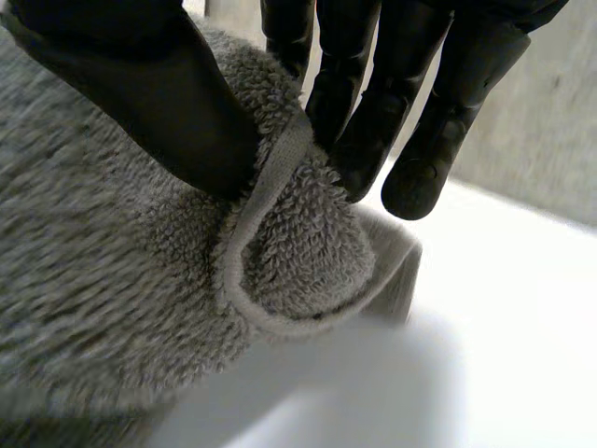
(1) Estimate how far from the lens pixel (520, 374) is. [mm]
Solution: Approximately 193 mm.
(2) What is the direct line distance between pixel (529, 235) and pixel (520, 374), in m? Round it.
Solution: Approximately 0.27 m.
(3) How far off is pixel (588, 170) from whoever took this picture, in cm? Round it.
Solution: Approximately 43 cm.
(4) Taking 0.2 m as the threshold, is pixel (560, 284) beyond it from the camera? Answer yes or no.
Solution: Yes.
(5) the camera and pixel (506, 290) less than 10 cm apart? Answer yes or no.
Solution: No.
